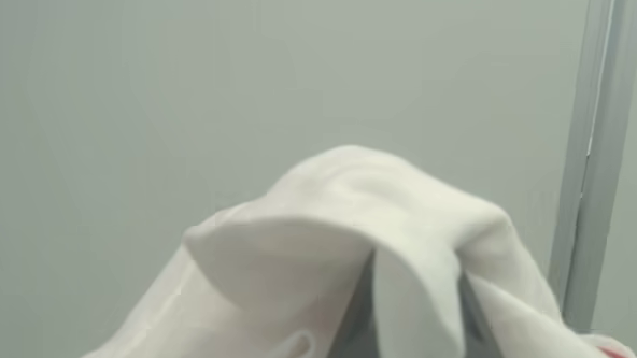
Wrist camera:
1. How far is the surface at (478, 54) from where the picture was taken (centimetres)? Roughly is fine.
The depth is 55 cm.
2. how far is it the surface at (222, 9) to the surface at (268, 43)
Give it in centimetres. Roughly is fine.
It comes to 5 cm.
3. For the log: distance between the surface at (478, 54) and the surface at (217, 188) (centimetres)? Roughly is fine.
About 30 cm.
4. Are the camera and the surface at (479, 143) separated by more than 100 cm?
No
